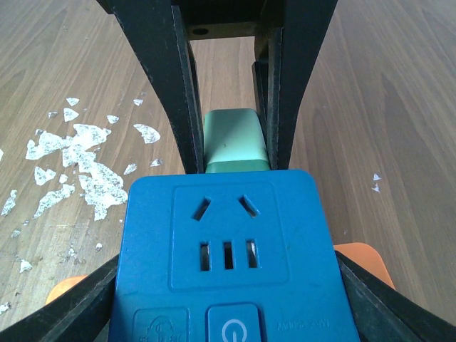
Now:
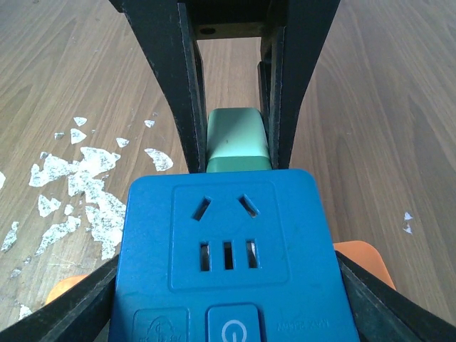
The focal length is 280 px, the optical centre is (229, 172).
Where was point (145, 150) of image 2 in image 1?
[134, 126]
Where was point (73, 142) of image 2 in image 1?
[66, 120]
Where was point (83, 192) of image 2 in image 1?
[76, 163]
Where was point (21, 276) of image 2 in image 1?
[21, 236]
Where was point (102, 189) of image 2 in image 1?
[94, 160]
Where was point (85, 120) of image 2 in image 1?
[77, 100]
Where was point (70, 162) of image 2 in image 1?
[64, 138]
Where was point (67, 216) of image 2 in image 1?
[62, 184]
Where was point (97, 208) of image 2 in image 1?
[90, 176]
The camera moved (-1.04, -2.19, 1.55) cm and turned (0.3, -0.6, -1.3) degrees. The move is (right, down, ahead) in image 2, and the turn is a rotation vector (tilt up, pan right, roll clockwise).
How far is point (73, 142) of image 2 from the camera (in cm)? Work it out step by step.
In image 1: (66, 120)
Lens distortion: small
Corrected for the turn = (66, 120) rotated by (-0.3, 0.6, 1.3) degrees = (71, 118)
Shift in y = 118 - 142 = -24 px
Pixels from centre = 118 - 172 = -54 px
Depth = (focal length · move down - pixels from centre · move ahead) / shift = (280 · (-2.19) - (-54) · 1.55) / (-24) = (-613.2 - (-83.7)) / (-24) = -529.5 / (-24) = 22.1 cm
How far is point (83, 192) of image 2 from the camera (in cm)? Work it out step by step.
In image 1: (76, 163)
Lens distortion: small
Corrected for the turn = (76, 163) rotated by (-0.3, 0.6, 1.3) degrees = (80, 161)
Shift in y = 161 - 192 = -31 px
Pixels from centre = 161 - 172 = -11 px
Depth = (focal length · move down - pixels from centre · move ahead) / shift = (280 · (-2.19) - (-11) · 1.55) / (-31) = (-613.2 - (-17.05)) / (-31) = -596.15 / (-31) = 19.2 cm
